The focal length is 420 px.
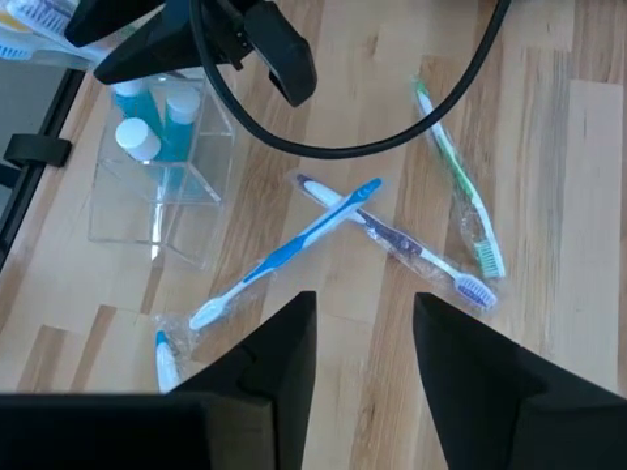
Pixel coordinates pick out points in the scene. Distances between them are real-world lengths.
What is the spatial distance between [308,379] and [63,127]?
1.370 feet

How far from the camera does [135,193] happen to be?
377 mm

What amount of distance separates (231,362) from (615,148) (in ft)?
1.289

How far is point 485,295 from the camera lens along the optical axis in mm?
308

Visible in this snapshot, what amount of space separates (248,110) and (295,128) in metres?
0.049

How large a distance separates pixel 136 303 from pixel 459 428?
320 millimetres

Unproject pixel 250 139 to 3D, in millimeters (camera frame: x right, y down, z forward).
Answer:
(-56, -86, 381)

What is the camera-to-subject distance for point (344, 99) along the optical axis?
0.384 meters

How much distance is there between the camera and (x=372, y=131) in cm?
37.1

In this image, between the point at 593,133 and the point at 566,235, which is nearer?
the point at 566,235

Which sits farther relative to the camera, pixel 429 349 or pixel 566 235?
pixel 566 235

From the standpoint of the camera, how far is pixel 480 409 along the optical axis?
6.8cm

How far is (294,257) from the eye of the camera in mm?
344

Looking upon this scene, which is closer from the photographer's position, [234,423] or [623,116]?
[234,423]

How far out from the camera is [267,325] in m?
0.084

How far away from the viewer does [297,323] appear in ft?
0.276

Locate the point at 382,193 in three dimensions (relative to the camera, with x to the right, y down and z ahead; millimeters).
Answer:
(57, -34, 353)
